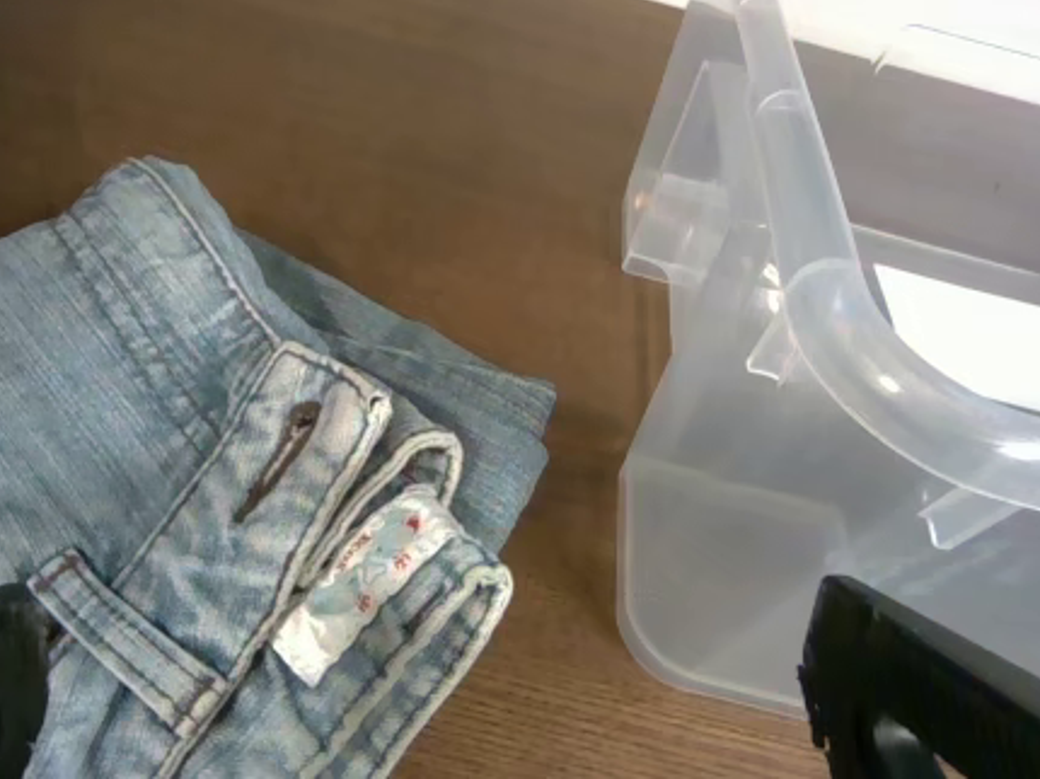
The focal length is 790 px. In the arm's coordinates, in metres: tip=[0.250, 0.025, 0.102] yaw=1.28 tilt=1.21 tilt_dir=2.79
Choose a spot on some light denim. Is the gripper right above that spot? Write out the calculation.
Light denim: at (8, 426)
Where the gripper would land: below the picture
Offset right in the picture ~ -0.091 m
Offset up in the picture ~ 0.074 m
Picture right, in the arm's axes = (cos(yaw), sin(yaw)) = (cos(1.28), sin(1.28)) = (0.287, 0.958)
Picture up, in the arm's axes = (-sin(yaw), cos(yaw)) = (-0.958, 0.287)
Move = offset right * picture right + offset up * picture up = -0.091 * (0.287, 0.958) + 0.074 * (-0.958, 0.287) = (-0.097, -0.066) m
Goal = tip + move = (0.250, 0.025) + (-0.097, -0.066) = (0.153, -0.041) m
Distance to move = sqrt((-0.097)**2 + (-0.066)**2) = 0.117 m
Lined up (within 0.02 m)? 0.117 >= 0.02, so no
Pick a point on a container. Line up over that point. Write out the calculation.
Container: at (922, 424)
Where the gripper would land: below the picture
Offset right in the picture ~ 0.068 m
Offset up in the picture ~ 0.028 m
Picture right, in the arm's axes = (cos(yaw), sin(yaw)) = (cos(1.28), sin(1.28)) = (0.287, 0.958)
Picture up, in the arm's axes = (-sin(yaw), cos(yaw)) = (-0.958, 0.287)
Move = offset right * picture right + offset up * picture up = 0.068 * (0.287, 0.958) + 0.028 * (-0.958, 0.287) = (-0.007, 0.073) m
Goal = tip + move = (0.250, 0.025) + (-0.007, 0.073) = (0.243, 0.098) m
Distance to move = sqrt((-0.007)**2 + 0.073**2) = 0.073 m
Lined up before moving (within 0.02 m)? 0.073 >= 0.02, so no
